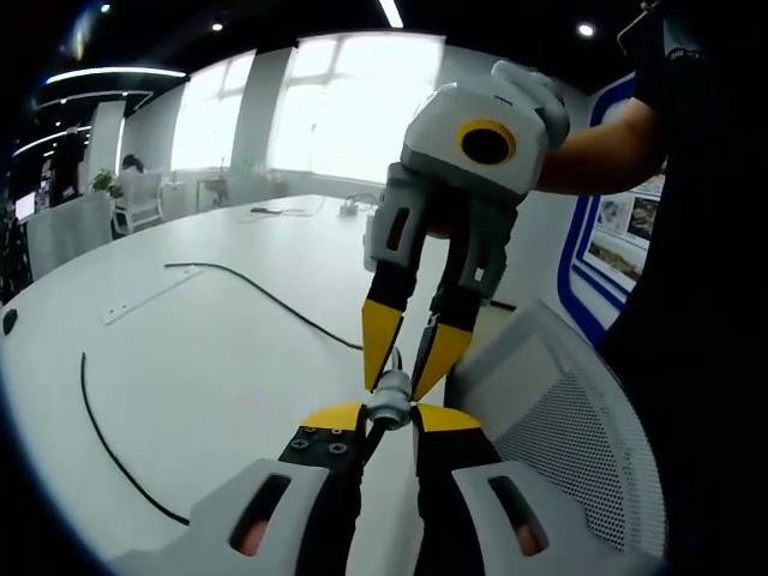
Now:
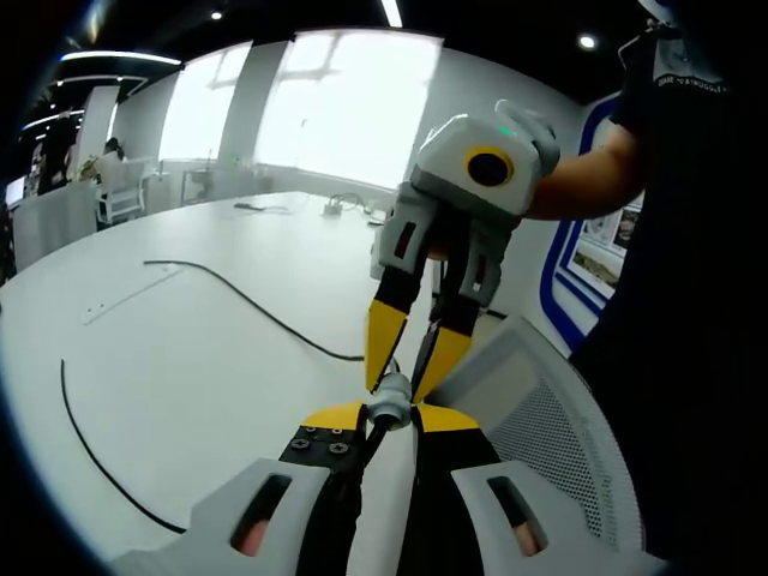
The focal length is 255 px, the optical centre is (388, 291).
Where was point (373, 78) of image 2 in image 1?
[380, 79]
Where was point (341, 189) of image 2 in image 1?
[356, 190]
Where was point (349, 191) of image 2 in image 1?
[364, 192]
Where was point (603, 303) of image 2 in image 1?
[622, 293]
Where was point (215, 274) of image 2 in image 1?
[236, 273]
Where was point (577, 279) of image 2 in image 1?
[594, 270]
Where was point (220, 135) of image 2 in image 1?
[231, 143]
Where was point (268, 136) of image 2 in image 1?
[279, 142]
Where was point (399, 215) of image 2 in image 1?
moved
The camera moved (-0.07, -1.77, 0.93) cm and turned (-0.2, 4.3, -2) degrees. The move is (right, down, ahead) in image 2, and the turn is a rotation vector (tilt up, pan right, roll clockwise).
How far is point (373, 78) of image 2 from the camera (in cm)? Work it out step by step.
In image 1: (380, 79)
Lens distortion: too large to triangulate
Estimated depth ≈ 187.8 cm
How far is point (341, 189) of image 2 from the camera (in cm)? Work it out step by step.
In image 1: (356, 190)
Lens distortion: too large to triangulate
Estimated depth ≈ 236.1 cm
